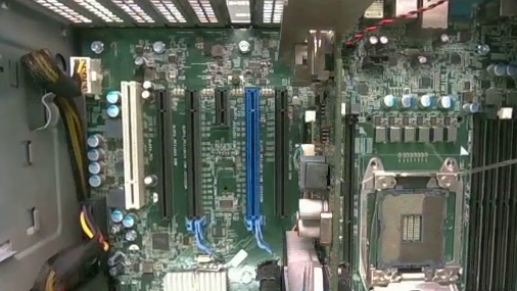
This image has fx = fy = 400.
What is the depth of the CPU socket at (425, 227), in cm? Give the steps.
True span ≈ 7.8 cm
Opposite edges: (359, 227), (462, 227)
Apparent span = 462 − 359 = 103 px
Distance from the camera = focal length × true span ÷ apparent span = 400 × 7.8 ÷ 103 = 30.3 cm
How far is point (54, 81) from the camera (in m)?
0.212
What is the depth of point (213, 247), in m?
0.290
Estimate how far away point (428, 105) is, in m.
0.282
